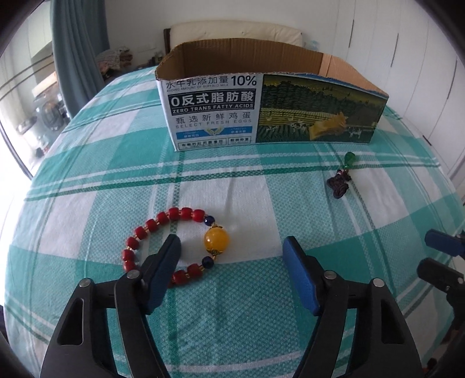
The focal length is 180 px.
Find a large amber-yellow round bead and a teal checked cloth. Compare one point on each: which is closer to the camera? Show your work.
Large amber-yellow round bead: pixel (215, 238), depth ≈ 11.0 cm
Teal checked cloth: pixel (113, 169), depth ≈ 16.8 cm
Depths: 11.0 < 16.8
Closer to the camera: large amber-yellow round bead
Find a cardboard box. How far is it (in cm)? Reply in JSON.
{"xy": [236, 91], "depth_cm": 13.7}
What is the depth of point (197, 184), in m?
0.156
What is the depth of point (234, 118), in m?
0.161
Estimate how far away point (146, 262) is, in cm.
8.1
